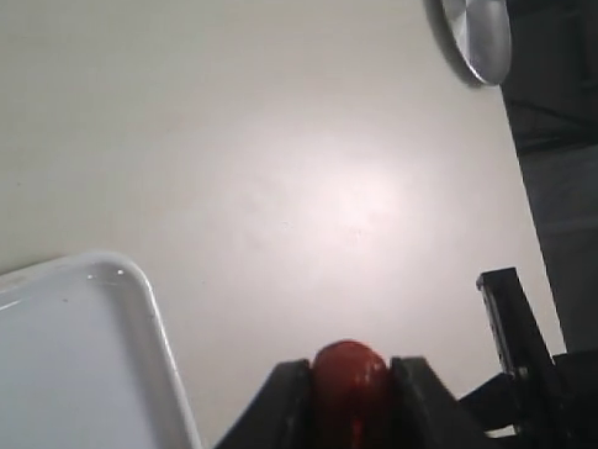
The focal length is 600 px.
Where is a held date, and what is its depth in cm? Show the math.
Pixel: (352, 434)
Endpoints: (312, 436), (392, 432)
Size in the image = sqrt((392 - 312)^2 + (436 - 432)^2) = 80 px
Physical size: about 1.4 cm
Depth = focal length * physical size / size in the image = 600 * 1.4 / 80 = 10.5 cm
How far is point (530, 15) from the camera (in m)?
3.578
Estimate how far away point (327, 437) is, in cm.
10.4
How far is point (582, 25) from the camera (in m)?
3.769
